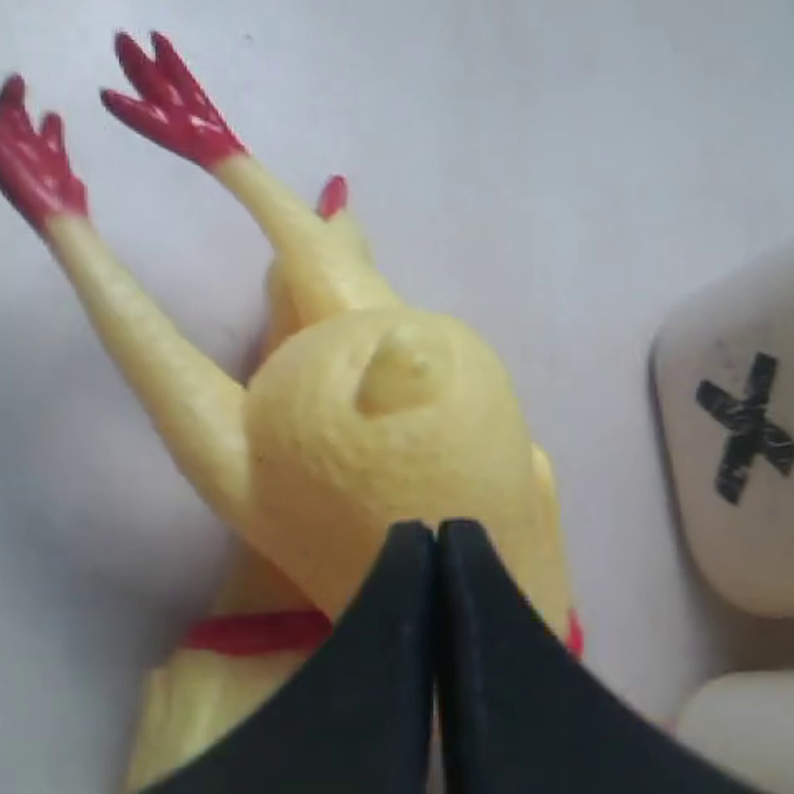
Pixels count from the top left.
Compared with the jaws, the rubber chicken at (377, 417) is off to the left.
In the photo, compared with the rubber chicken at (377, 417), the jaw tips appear lower.
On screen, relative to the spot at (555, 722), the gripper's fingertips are higher.
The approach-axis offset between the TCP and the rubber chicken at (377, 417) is 7 centimeters.
